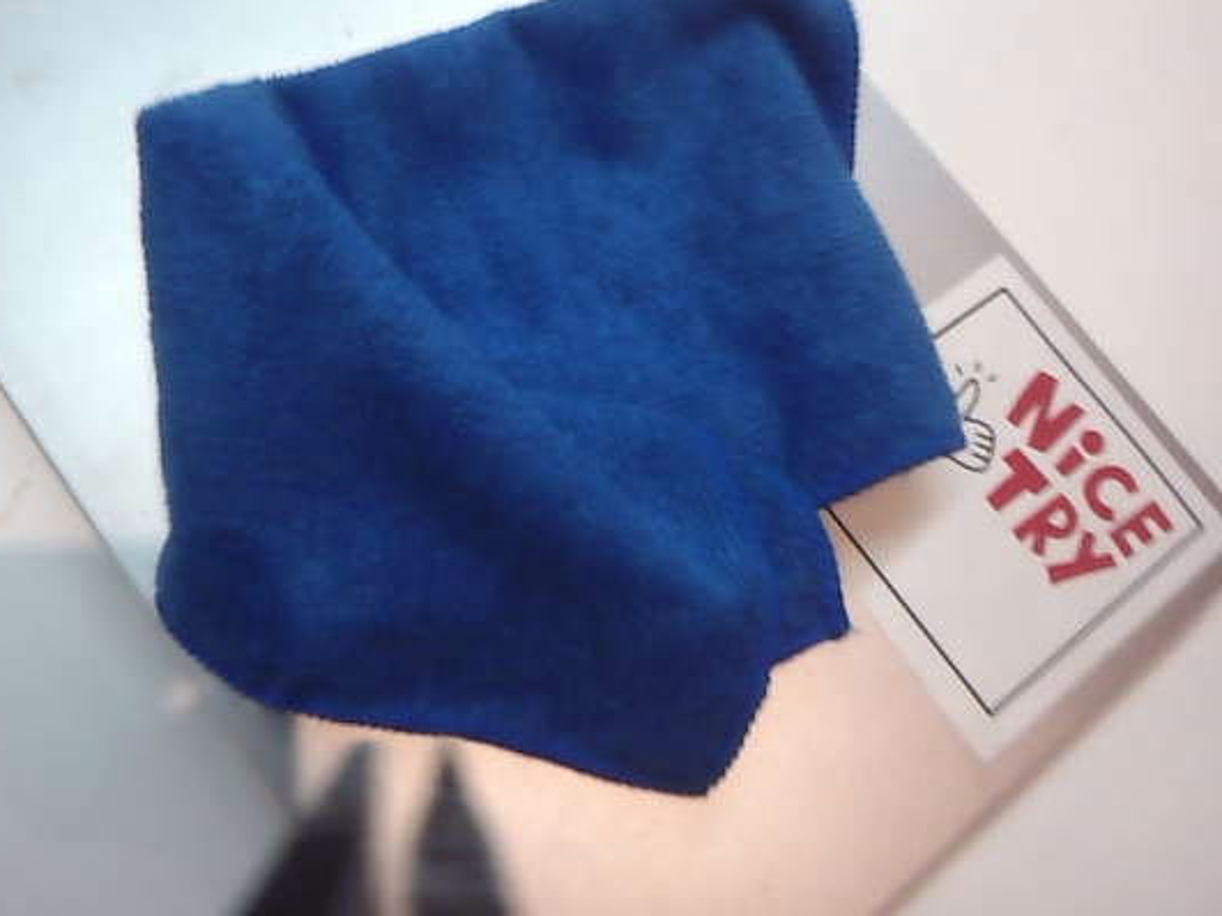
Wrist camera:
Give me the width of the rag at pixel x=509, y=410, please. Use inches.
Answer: 6.7 in
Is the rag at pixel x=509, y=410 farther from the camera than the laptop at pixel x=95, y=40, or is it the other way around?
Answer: The laptop
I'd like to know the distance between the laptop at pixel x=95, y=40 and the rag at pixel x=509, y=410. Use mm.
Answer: 156 mm
